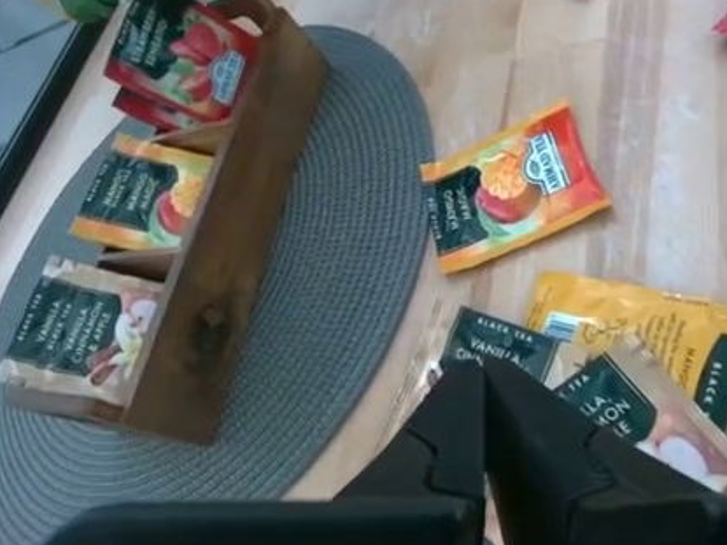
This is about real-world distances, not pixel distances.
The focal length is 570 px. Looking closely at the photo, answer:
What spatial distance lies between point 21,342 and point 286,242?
0.437 feet

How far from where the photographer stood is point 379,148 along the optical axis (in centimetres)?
30.4

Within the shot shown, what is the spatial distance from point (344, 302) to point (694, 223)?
0.152m

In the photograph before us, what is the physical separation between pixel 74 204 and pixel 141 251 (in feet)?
0.704

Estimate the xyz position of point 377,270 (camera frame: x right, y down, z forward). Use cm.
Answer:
(0.7, -0.1, 26.6)

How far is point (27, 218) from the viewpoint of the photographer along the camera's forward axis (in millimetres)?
516

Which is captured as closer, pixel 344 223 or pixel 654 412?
pixel 654 412

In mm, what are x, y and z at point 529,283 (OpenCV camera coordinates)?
(66, 4, 220)

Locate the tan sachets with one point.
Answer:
(626, 414)

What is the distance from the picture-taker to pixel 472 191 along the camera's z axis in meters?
0.253

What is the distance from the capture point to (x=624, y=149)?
223 millimetres

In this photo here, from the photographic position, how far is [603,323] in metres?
0.192

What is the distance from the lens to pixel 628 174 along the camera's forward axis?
0.217 m

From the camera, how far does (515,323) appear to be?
21.6cm

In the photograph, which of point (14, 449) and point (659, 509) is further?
point (14, 449)

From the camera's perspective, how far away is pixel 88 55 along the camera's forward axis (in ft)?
2.047

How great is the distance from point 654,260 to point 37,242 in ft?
1.520

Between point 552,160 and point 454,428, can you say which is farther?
point 552,160
